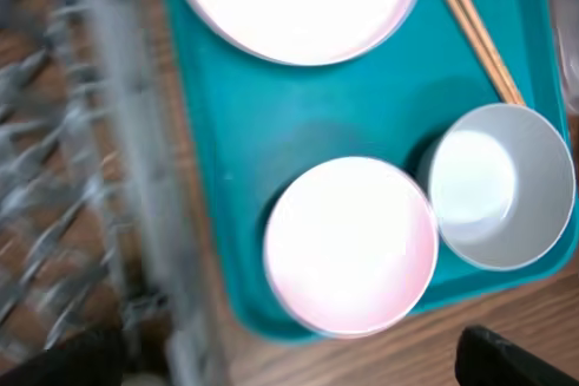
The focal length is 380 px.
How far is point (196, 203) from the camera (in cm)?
28.1
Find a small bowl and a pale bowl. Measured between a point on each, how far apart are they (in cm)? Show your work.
Small bowl: pixel (351, 244), depth: about 30.0 cm
Pale bowl: pixel (501, 185), depth: about 32.6 cm
Offset across the image: about 14.1 cm
Depth offset = 32.6 - 30.0 = 2.6 cm
Total distance = sqrt(offset across the image^2 + depth offset^2) = sqrt(14.1^2 + 2.6^2) = 14.3 cm
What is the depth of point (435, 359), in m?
0.327
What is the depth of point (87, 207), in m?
0.261
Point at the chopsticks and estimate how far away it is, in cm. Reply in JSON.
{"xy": [481, 44], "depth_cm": 31.9}
